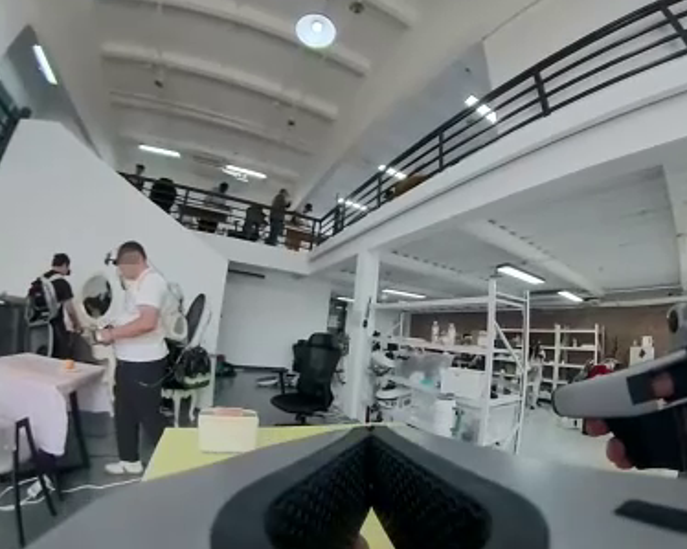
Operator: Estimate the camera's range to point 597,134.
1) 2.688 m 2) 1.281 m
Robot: 2
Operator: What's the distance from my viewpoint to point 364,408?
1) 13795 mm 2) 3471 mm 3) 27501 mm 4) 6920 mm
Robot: 2
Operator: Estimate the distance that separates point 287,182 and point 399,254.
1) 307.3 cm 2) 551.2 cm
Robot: 2
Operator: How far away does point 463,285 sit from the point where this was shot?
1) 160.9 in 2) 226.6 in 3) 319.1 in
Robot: 2
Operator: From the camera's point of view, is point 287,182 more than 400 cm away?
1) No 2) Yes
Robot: 2
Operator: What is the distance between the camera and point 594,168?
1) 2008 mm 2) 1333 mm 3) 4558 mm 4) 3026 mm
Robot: 2
